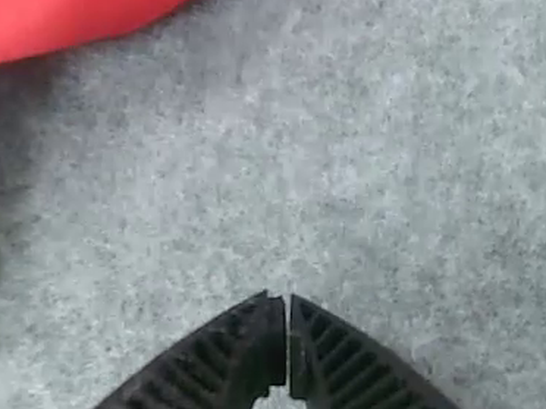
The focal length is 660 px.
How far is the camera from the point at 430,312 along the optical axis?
13.3 centimetres

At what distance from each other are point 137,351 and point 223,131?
51mm

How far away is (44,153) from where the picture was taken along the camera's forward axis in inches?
6.07

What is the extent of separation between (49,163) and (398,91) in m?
0.079

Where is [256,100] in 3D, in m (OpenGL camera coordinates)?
(-0.004, 0.022, -0.145)

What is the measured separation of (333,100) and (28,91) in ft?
0.228

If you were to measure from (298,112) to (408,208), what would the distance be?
0.031 meters

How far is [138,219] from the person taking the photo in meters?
0.148

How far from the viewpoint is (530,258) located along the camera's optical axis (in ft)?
0.428

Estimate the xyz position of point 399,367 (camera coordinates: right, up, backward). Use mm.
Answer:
(20, -26, -105)

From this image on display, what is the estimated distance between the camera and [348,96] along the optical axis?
0.141 metres

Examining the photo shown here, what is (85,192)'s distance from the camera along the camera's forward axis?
5.95 inches

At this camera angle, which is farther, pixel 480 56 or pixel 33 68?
pixel 33 68

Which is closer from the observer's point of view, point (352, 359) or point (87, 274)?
point (352, 359)

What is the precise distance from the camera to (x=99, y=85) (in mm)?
153

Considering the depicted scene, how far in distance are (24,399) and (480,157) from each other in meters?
0.111

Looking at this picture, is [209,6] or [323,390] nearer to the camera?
[323,390]

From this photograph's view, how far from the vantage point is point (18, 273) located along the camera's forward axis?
15.2 cm

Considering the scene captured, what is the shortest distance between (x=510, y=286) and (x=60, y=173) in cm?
10.0

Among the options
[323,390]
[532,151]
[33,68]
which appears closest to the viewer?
[323,390]

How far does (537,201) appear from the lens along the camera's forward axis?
13.1 cm

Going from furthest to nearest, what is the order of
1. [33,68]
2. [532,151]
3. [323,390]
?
[33,68] > [532,151] > [323,390]

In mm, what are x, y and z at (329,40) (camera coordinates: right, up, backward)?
(12, 35, -143)
